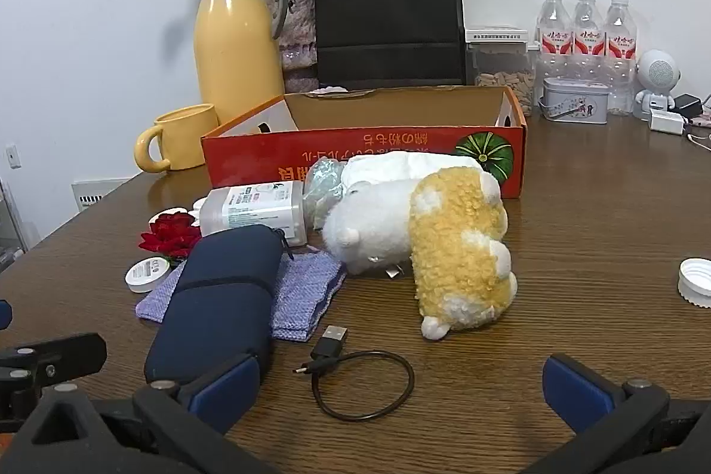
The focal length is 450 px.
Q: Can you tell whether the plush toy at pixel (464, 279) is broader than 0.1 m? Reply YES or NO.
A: NO.
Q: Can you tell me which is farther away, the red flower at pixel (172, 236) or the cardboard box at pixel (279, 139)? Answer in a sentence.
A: That would be the cardboard box.
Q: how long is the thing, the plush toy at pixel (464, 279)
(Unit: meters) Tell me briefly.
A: Best guess, 0.10 m.
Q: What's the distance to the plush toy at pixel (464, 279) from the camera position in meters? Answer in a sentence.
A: The depth is 0.23 m.
